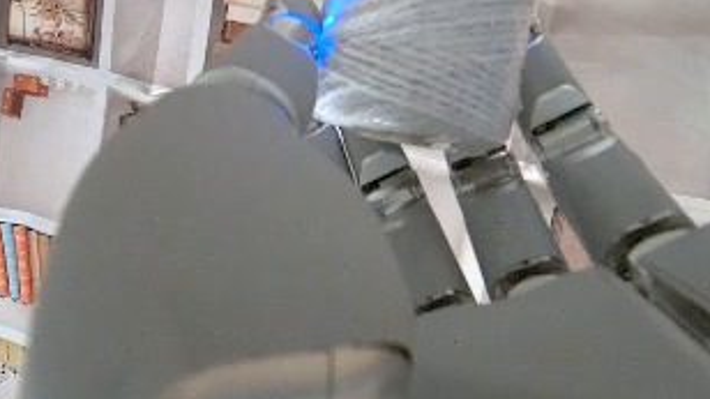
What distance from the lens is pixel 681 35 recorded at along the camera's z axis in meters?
0.443

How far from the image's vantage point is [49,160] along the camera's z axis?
0.658 m

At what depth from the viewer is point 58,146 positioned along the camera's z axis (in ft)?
2.144

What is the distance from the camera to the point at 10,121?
0.654 m

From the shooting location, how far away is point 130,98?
2.016ft

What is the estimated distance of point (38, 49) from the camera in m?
0.635

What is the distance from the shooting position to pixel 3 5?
2.057 ft

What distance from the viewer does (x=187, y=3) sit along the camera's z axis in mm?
568

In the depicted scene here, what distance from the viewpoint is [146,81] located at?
1.955ft
